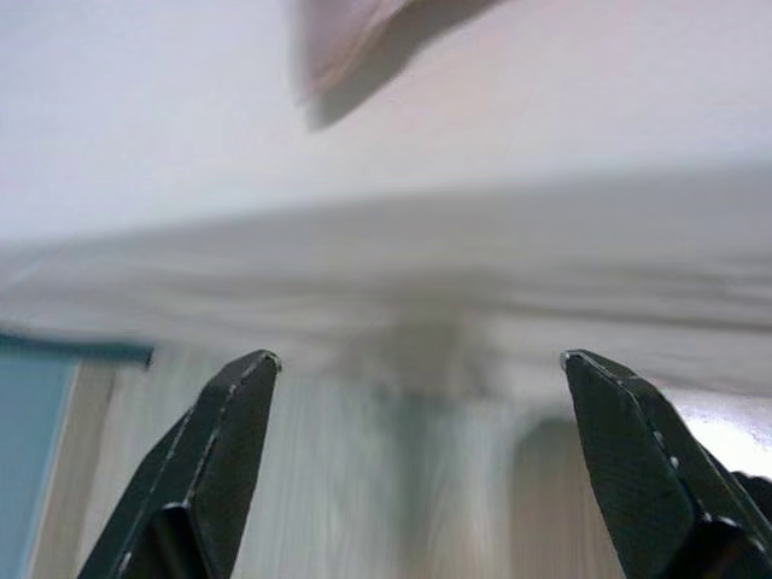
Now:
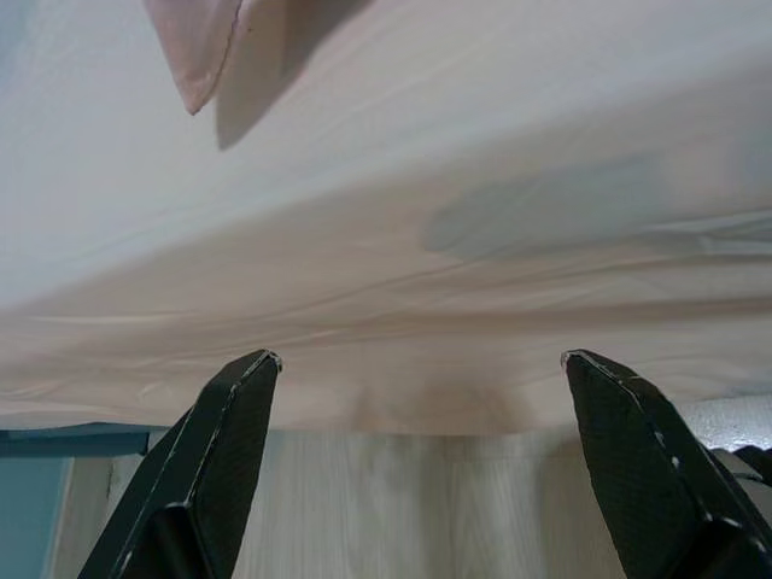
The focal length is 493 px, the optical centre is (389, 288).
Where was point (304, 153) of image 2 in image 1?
[391, 152]
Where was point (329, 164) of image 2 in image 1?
[414, 166]
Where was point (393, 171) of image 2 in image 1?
[472, 182]
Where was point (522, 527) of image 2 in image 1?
[498, 479]
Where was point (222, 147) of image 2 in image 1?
[311, 129]
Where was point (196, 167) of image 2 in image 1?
[280, 143]
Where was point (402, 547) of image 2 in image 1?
[386, 482]
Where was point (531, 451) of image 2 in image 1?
[516, 413]
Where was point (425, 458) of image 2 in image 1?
[416, 407]
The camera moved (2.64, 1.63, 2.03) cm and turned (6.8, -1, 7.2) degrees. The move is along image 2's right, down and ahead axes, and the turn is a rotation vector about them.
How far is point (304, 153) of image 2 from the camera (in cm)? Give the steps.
Match in image 1: (391, 152)
Lens distortion: small
Without the rotation = (391, 152) rotated by (-6.8, 1, -7.2) degrees = (386, 213)
Shift in x = 386 - 304 = 82 px
Pixels from centre = 386 - 389 = -3 px
Depth = (focal length * move right - pixels from centre * move ahead) / shift = (493 * 2.64 - (-3) * 2.03) / 82 = (1301.52 - (-6.09)) / 82 = 1307.61 / 82 = 15.9 cm
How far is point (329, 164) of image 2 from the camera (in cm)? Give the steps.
Match in image 1: (414, 166)
Lens distortion: small
Without the rotation = (414, 166) rotated by (-6.8, 1, -7.2) degrees = (410, 224)
Shift in x = 410 - 329 = 81 px
Pixels from centre = 410 - 389 = 21 px
Depth = (focal length * move right - pixels from centre * move ahead) / shift = (493 * 2.64 - 21 * 2.03) / 81 = (1301.52 - 42.63) / 81 = 1258.89 / 81 = 15.5 cm
